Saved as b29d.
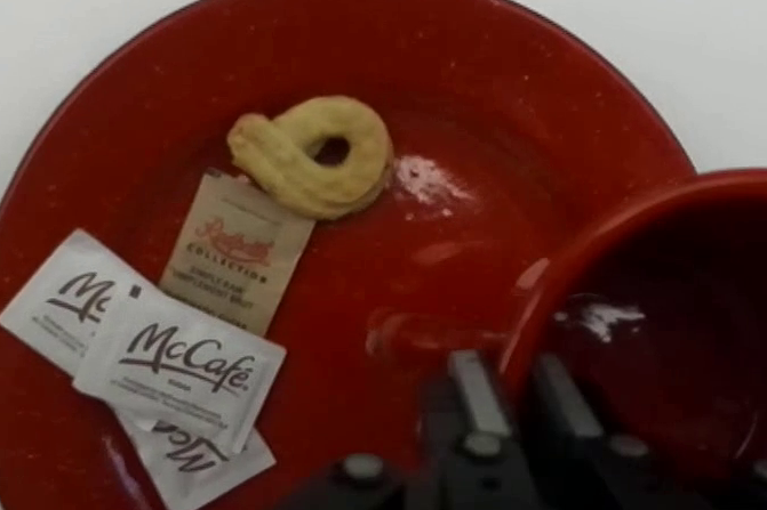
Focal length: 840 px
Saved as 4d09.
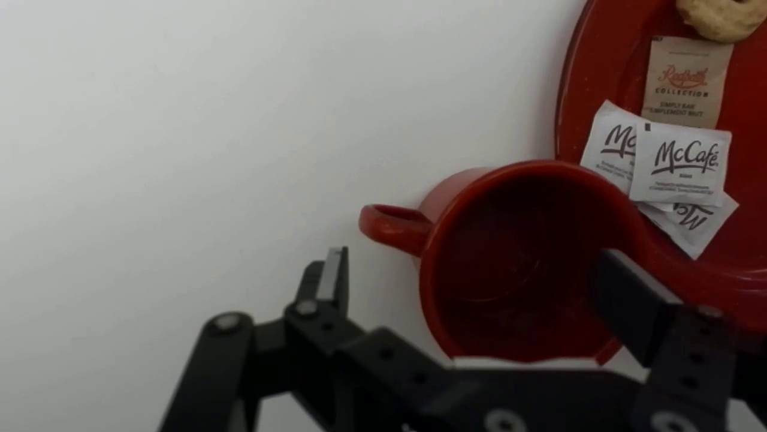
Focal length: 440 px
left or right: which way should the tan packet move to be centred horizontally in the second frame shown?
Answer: left
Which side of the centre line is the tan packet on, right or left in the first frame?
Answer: left
